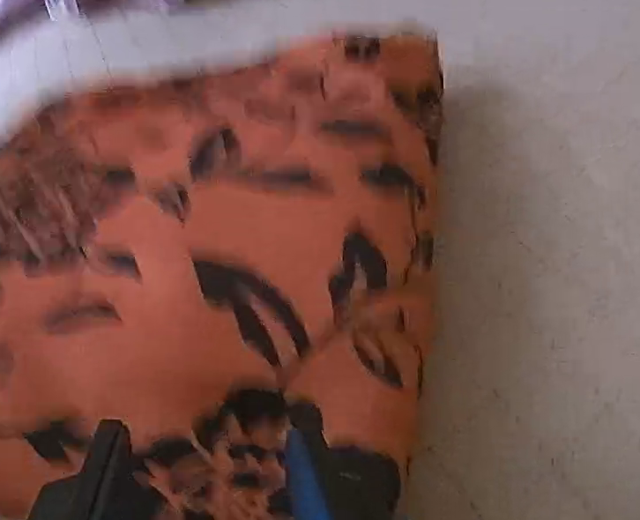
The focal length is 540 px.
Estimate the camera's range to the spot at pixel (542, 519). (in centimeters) The camera is 16.6 centimeters from the spot at pixel (542, 519).
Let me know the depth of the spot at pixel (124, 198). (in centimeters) Maybe 21.7 centimeters.
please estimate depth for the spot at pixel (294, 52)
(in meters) Looks like 0.282 meters.
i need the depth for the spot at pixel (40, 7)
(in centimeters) Roughly 55.5 centimeters.
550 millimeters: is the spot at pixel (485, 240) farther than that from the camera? no
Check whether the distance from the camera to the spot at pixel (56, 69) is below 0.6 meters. yes
